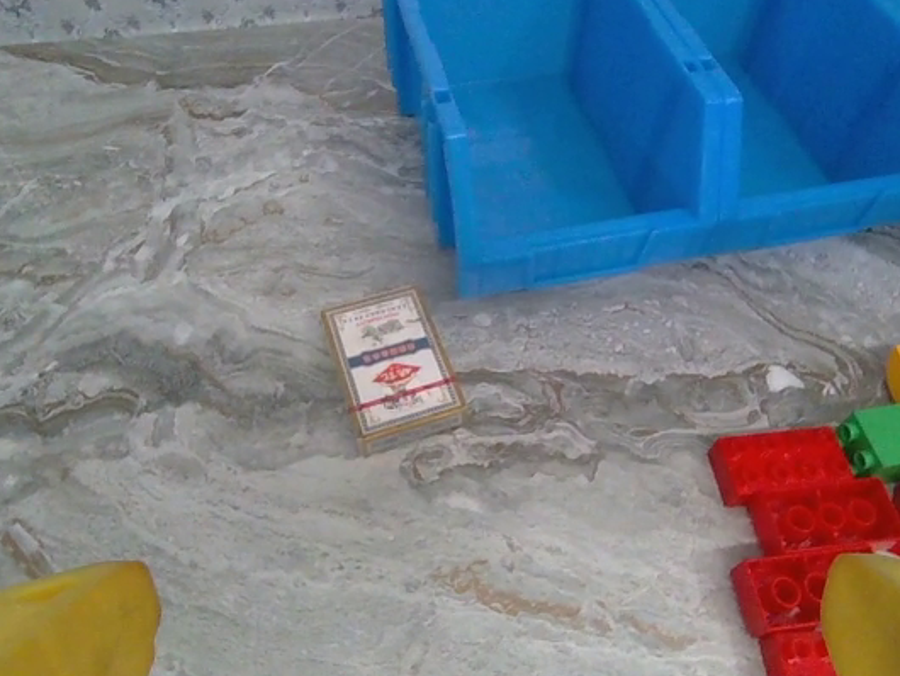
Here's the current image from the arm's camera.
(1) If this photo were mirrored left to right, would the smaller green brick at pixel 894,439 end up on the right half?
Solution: No.
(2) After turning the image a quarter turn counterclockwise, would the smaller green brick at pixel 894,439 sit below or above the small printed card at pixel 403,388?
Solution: Above.
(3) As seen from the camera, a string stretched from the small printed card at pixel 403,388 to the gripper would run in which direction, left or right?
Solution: Right.
